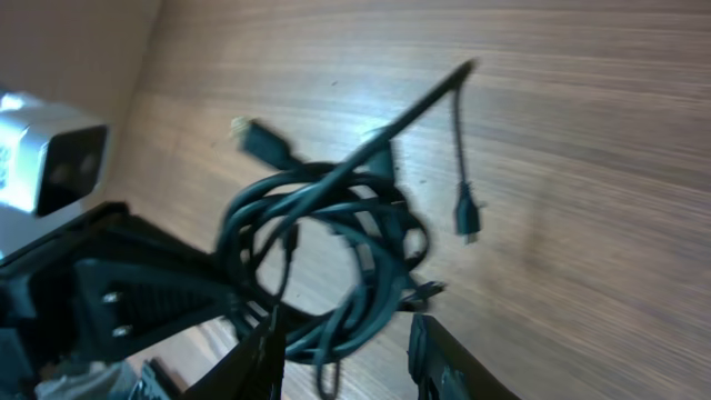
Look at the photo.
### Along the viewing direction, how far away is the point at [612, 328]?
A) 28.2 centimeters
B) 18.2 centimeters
A

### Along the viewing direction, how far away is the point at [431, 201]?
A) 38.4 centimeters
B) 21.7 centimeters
A

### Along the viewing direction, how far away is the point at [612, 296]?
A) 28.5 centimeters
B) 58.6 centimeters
A

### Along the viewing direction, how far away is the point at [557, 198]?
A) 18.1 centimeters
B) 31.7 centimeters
B

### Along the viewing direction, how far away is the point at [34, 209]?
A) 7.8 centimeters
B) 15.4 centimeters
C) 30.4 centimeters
B

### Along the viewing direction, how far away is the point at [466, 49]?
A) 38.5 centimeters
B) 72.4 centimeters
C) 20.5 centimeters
A

